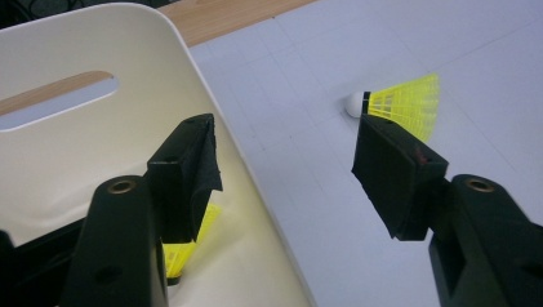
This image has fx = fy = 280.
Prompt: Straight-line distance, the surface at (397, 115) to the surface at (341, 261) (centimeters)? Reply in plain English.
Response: Looks like 14.2 cm.

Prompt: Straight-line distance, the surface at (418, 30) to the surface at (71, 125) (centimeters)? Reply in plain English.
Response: Looks like 37.8 cm.

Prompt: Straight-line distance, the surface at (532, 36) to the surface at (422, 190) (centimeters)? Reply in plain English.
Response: Looks like 41.5 cm.

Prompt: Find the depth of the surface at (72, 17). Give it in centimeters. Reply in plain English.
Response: It's 14.3 cm away.

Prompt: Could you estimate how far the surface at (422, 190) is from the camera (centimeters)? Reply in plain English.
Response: Close to 7.8 cm.

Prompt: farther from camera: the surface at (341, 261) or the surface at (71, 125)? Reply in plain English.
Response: Probably the surface at (341, 261).

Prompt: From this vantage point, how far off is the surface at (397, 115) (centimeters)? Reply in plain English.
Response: That's 25.9 cm.

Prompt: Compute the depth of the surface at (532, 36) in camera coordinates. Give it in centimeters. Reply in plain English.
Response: The depth is 34.3 cm.

